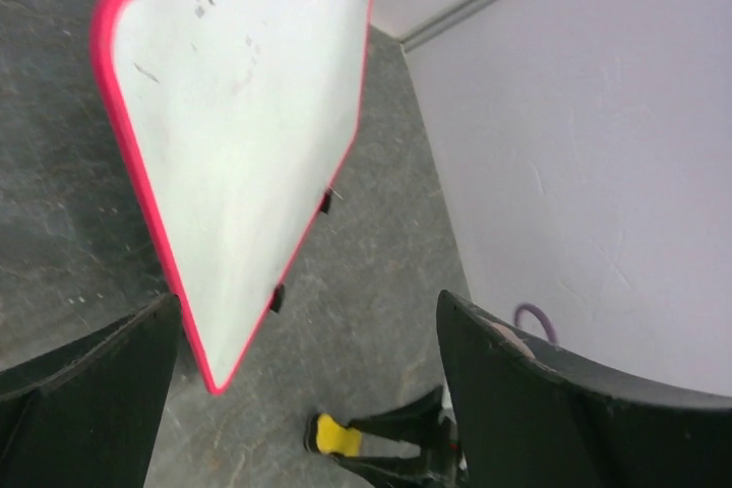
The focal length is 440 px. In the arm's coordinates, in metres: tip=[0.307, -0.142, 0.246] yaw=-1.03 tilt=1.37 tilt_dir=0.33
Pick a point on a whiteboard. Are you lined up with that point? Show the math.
Whiteboard: pixel (228, 75)
Spot straight below the gripper: (63, 366)
Error right in the image ~ -0.003 m
Error up in the image ~ 0.133 m
Image right, in the arm's axes = (cos(yaw), sin(yaw)) = (cos(-1.03), sin(-1.03)) = (0.515, -0.857)
Image up, in the arm's axes = (-sin(yaw), cos(yaw)) = (0.857, 0.515)
Move = error right * image right + error up * image up = -0.003 * (0.515, -0.857) + 0.133 * (0.857, 0.515) = (0.112, 0.071) m
Target = tip + move = (0.307, -0.142) + (0.112, 0.071) = (0.419, -0.071) m
Distance to move = sqrt(0.112**2 + 0.071**2) = 0.133 m
Lined up (within 0.02 m)? 0.133 >= 0.02, so no
